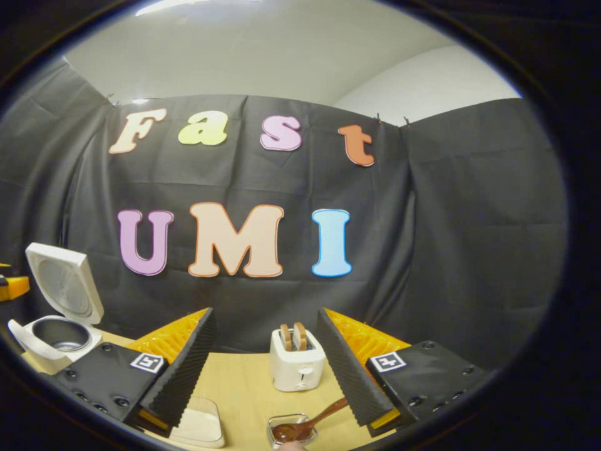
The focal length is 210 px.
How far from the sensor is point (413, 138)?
1.017 meters

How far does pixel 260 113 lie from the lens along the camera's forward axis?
2.892ft

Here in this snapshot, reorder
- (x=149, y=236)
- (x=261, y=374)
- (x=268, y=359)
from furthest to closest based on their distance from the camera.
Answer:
(x=149, y=236) > (x=268, y=359) > (x=261, y=374)

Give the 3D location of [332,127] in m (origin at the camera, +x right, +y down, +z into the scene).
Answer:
(0.198, -0.611, 0.995)

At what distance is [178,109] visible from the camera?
74.6 centimetres

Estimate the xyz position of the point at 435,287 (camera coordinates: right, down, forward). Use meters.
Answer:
(0.636, 0.306, 0.737)

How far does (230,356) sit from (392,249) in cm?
88.1

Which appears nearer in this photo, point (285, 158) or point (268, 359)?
point (268, 359)

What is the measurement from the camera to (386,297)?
0.858 m

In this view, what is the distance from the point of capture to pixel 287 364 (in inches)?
14.67

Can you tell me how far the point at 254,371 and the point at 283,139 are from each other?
42.43 inches

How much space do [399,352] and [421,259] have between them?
98.1 cm

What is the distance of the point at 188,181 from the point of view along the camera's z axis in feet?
2.324

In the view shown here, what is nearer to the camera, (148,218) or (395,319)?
(148,218)

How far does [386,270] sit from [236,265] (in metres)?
0.685

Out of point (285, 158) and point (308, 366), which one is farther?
point (285, 158)

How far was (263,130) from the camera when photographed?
2.838ft

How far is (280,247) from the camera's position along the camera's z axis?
0.795 m

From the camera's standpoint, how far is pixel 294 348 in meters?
0.467

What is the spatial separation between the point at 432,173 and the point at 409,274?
1.993 ft

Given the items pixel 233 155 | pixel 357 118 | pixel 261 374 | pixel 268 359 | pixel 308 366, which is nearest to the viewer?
pixel 308 366

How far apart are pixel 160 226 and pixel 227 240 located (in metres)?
0.284

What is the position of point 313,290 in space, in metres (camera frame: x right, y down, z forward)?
(0.062, 0.303, 0.801)
